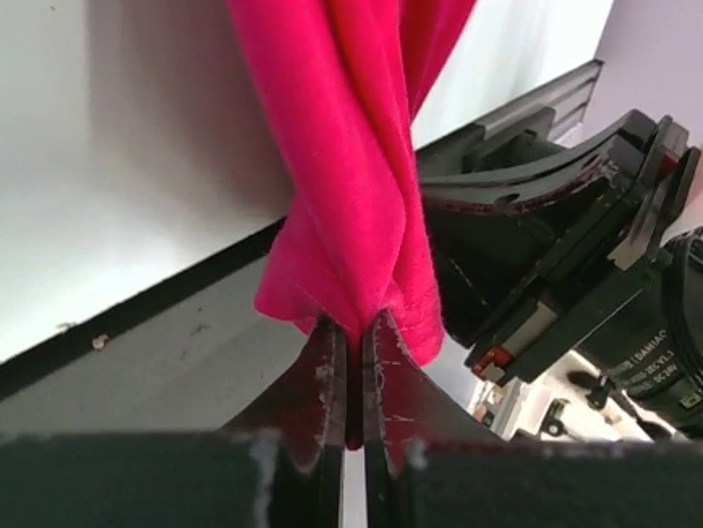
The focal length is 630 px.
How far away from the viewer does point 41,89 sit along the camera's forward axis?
133mm

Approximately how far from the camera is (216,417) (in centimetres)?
25.8

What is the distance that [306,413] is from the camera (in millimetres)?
85

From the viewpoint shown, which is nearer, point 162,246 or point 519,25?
point 162,246

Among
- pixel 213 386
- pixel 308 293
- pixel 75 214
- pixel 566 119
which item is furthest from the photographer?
pixel 566 119

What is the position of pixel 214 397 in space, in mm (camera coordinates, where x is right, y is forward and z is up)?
(-53, 250, -52)

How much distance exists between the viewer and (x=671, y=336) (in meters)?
0.21

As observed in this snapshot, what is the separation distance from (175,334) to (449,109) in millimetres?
213

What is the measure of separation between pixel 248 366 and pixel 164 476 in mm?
236

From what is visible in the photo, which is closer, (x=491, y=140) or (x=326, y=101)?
(x=326, y=101)

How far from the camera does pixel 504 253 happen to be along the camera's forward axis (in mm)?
245

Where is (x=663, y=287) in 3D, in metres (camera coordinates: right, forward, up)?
(0.104, 0.208, -0.008)

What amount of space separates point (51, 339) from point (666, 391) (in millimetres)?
202

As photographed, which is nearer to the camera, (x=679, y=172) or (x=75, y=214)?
(x=75, y=214)

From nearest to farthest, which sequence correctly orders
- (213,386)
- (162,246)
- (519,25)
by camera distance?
1. (162,246)
2. (213,386)
3. (519,25)

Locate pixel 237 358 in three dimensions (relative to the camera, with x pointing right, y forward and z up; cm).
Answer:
(-4.5, 25.5, -3.8)

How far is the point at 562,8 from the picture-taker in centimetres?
48.0

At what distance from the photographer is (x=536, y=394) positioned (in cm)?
144.5

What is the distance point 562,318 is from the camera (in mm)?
222

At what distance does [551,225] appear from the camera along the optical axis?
0.738 feet

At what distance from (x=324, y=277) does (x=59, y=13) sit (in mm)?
77

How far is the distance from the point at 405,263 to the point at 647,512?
117 millimetres

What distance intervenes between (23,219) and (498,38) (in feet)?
1.02
